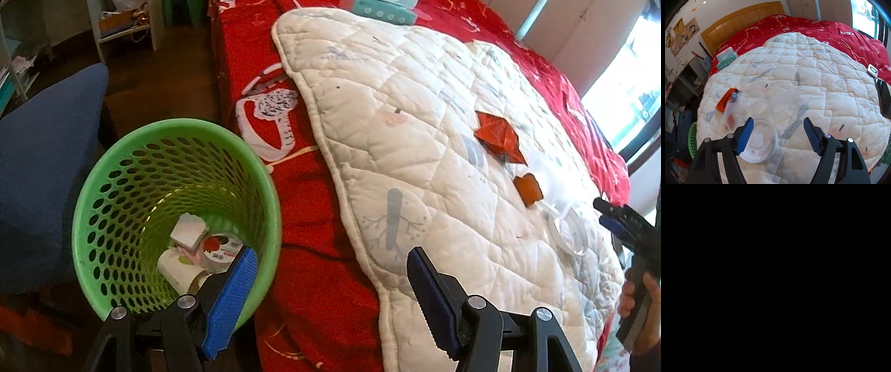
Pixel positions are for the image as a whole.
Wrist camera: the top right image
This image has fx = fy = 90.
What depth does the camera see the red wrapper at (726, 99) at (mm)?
about 229 millimeters
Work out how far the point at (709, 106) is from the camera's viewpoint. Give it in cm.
about 25.0 centimeters
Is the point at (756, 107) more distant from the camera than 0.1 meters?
yes
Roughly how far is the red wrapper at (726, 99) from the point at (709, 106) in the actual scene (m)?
about 0.107 meters
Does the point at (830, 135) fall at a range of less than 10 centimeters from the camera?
yes
